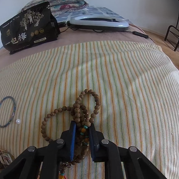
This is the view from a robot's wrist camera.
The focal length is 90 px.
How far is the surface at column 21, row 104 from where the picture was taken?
138 mm

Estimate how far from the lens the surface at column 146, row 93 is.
142 mm

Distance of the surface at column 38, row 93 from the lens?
148 mm

